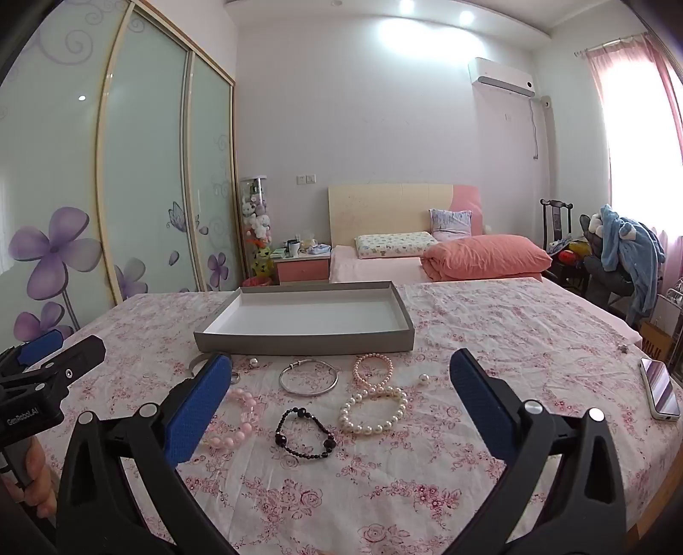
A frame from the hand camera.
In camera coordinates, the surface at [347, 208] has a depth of 235 centimetres.
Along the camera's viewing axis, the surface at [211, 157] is 181 centimetres out.
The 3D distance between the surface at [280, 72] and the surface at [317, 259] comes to 196 centimetres.
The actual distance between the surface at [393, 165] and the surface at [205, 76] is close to 190 centimetres.
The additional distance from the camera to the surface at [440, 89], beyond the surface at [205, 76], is 60 centimetres.
